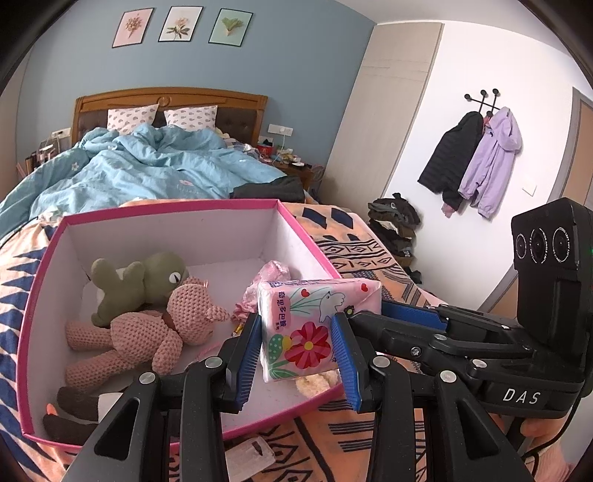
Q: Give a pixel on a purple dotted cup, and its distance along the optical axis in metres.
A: This image doesn't seem to have a purple dotted cup in it.
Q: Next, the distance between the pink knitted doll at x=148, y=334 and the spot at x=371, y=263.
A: As the crow flies, the pink knitted doll at x=148, y=334 to the spot at x=371, y=263 is 0.412 meters.
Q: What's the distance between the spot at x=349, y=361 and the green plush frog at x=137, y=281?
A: The real-world distance between the spot at x=349, y=361 and the green plush frog at x=137, y=281 is approximately 0.222 meters.
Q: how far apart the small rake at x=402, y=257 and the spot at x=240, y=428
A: I can't see the small rake here.
